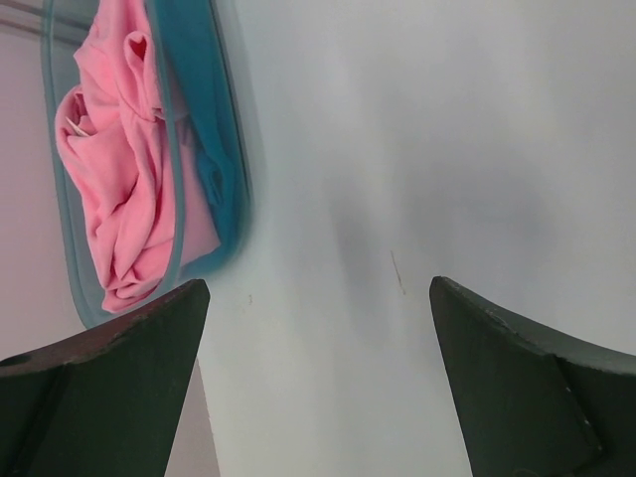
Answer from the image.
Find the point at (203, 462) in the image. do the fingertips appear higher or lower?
In the image, the fingertips appear higher than the point at (203, 462).
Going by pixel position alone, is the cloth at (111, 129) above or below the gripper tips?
In the image, the cloth at (111, 129) is above the gripper tips.
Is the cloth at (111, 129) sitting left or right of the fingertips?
Left, that's it.
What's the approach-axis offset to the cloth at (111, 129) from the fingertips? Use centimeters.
About 14.0 centimeters along the axis.
